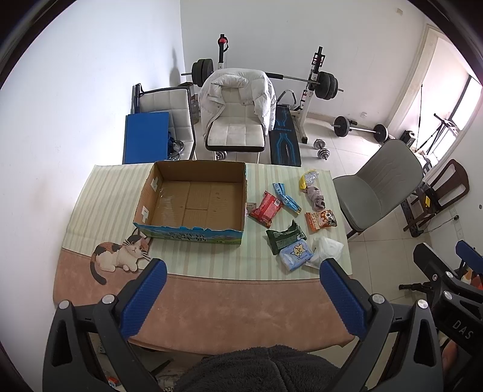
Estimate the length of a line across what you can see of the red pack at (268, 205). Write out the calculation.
True span ≈ 11.4 cm
Endpoints: (258, 222), (275, 196)
Span in the image = √((275 - 258)² + (222 - 196)²) = 31 px
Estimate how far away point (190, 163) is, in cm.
62.7
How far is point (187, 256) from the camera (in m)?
0.56
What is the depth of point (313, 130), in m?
2.13
